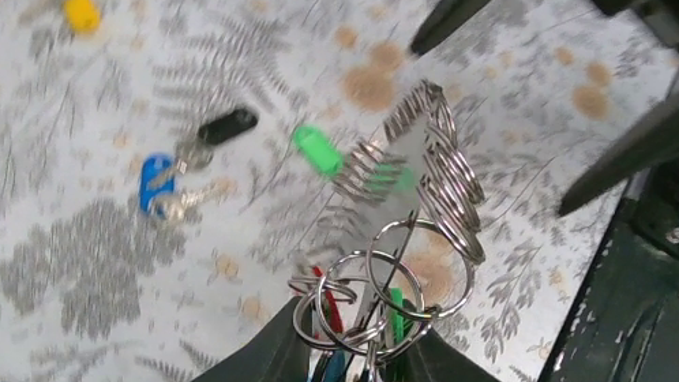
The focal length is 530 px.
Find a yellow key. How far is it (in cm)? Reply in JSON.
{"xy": [82, 11], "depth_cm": 40.4}
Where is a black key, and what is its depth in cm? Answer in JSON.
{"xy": [225, 124], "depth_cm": 39.8}
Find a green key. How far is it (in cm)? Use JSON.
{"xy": [318, 152], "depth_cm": 40.8}
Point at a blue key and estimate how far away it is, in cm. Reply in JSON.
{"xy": [157, 184], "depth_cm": 36.7}
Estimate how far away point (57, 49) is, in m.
0.39
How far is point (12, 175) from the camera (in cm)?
35.0
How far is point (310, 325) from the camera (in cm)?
13.1
